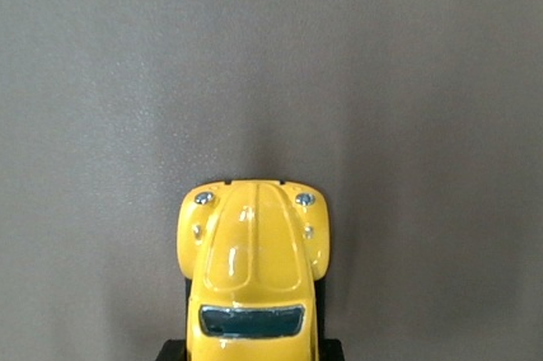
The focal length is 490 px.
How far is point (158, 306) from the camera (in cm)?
16.7
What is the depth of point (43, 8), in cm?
15.8
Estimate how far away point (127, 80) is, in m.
0.160
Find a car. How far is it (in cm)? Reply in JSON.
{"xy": [251, 237], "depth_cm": 14.4}
